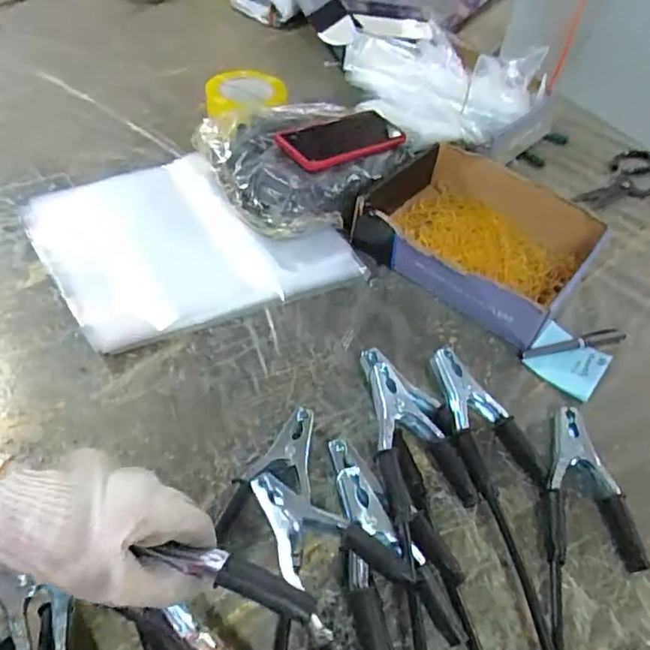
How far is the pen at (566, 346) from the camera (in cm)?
60.6
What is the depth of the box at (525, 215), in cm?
67.1
